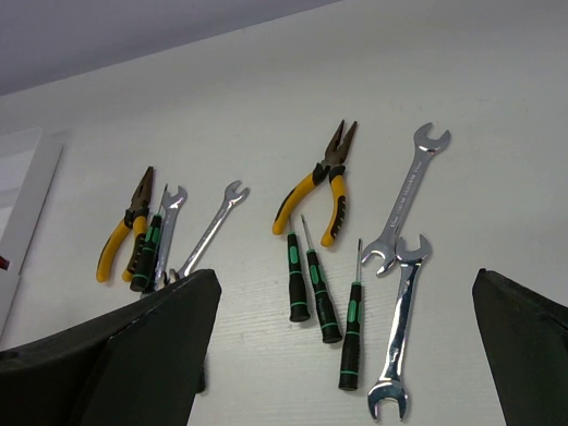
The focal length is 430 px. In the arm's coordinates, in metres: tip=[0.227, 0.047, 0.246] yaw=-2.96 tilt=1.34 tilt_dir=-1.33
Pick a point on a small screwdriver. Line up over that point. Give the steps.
Small screwdriver: pixel (323, 303)
Spot straight below the gripper: (424, 375)
Offset right in the image ~ -0.087 m
Offset up in the image ~ 0.067 m
Image right, in the arm's axes = (cos(yaw), sin(yaw)) = (cos(-2.96), sin(-2.96)) = (-0.984, -0.181)
Image up, in the arm's axes = (-sin(yaw), cos(yaw)) = (0.181, -0.984)
Move = offset right * image right + offset up * image up = -0.087 * (-0.984, -0.181) + 0.067 * (0.181, -0.984) = (0.098, -0.050) m
Goal = tip + move = (0.227, 0.047) + (0.098, -0.050) = (0.325, -0.003) m
Distance to move = sqrt(0.098**2 + (-0.050)**2) = 0.110 m
Lined up before moving (within 0.02 m)? 0.110 >= 0.02, so no
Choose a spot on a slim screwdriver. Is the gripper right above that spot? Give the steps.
Slim screwdriver: pixel (297, 285)
Spot straight below the gripper: (424, 375)
Offset right in the image ~ -0.114 m
Offset up in the image ~ 0.085 m
Image right, in the arm's axes = (cos(yaw), sin(yaw)) = (cos(-2.96), sin(-2.96)) = (-0.984, -0.181)
Image up, in the arm's axes = (-sin(yaw), cos(yaw)) = (0.181, -0.984)
Move = offset right * image right + offset up * image up = -0.114 * (-0.984, -0.181) + 0.085 * (0.181, -0.984) = (0.128, -0.063) m
Goal = tip + move = (0.227, 0.047) + (0.128, -0.063) = (0.355, -0.016) m
Distance to move = sqrt(0.128**2 + (-0.063)**2) = 0.143 m
Lined up (within 0.02 m)? 0.143 >= 0.02, so no
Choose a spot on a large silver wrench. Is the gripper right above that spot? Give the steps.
Large silver wrench: pixel (427, 147)
Spot straight below the gripper: (424, 375)
Offset right in the image ~ 0.023 m
Offset up in the image ~ 0.232 m
Image right, in the arm's axes = (cos(yaw), sin(yaw)) = (cos(-2.96), sin(-2.96)) = (-0.984, -0.181)
Image up, in the arm's axes = (-sin(yaw), cos(yaw)) = (0.181, -0.984)
Move = offset right * image right + offset up * image up = 0.023 * (-0.984, -0.181) + 0.232 * (0.181, -0.984) = (0.019, -0.232) m
Goal = tip + move = (0.227, 0.047) + (0.019, -0.232) = (0.246, -0.185) m
Distance to move = sqrt(0.019**2 + (-0.232)**2) = 0.233 m
Lined up (within 0.02 m)? 0.233 >= 0.02, so no
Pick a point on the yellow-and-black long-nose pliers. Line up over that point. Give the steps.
Yellow-and-black long-nose pliers: pixel (330, 166)
Spot straight below the gripper: (424, 375)
Offset right in the image ~ -0.083 m
Offset up in the image ~ 0.223 m
Image right, in the arm's axes = (cos(yaw), sin(yaw)) = (cos(-2.96), sin(-2.96)) = (-0.984, -0.181)
Image up, in the arm's axes = (-sin(yaw), cos(yaw)) = (0.181, -0.984)
Move = offset right * image right + offset up * image up = -0.083 * (-0.984, -0.181) + 0.223 * (0.181, -0.984) = (0.122, -0.204) m
Goal = tip + move = (0.227, 0.047) + (0.122, -0.204) = (0.349, -0.157) m
Distance to move = sqrt(0.122**2 + (-0.204)**2) = 0.238 m
Lined up before moving (within 0.02 m)? 0.238 >= 0.02, so no
